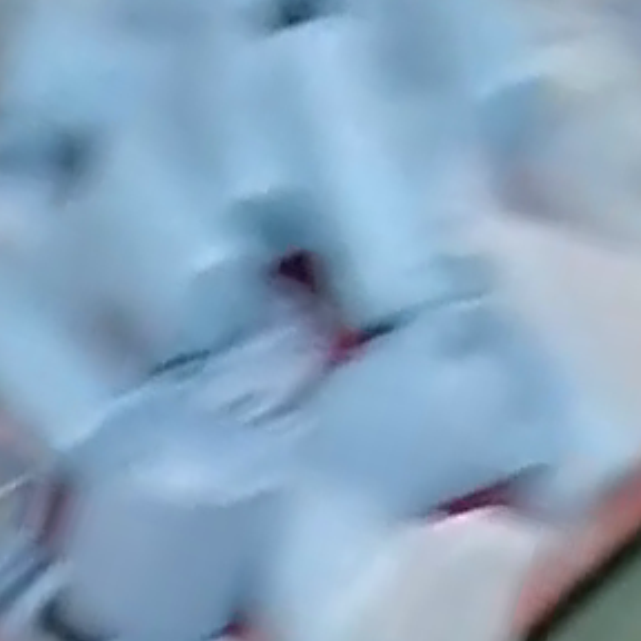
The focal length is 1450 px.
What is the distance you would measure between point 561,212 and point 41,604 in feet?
0.675

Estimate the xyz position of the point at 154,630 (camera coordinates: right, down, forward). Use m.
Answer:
(-0.049, 0.091, 0.428)

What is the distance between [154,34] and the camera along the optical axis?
0.503m

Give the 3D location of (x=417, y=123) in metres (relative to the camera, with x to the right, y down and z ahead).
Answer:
(0.031, -0.064, 0.472)

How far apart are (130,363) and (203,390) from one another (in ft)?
0.093

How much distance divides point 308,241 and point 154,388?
67 millimetres

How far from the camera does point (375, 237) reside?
455 millimetres

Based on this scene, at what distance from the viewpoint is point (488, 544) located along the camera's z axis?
0.396 meters

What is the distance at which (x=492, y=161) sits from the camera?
0.480m

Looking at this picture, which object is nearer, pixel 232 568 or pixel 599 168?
pixel 232 568

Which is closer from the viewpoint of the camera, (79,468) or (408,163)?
(79,468)

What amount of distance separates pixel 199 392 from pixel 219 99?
97mm

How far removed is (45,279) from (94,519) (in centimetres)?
10.5

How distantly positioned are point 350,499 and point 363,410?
27mm

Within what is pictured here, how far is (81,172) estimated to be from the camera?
47.5 centimetres

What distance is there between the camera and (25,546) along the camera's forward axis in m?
0.436

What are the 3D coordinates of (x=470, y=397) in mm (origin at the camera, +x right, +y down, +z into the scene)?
(45, 23, 434)

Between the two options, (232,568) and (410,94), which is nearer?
(232,568)

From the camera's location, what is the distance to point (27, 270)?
49.7 centimetres

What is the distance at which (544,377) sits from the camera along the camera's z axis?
443mm

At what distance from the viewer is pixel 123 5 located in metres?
0.514
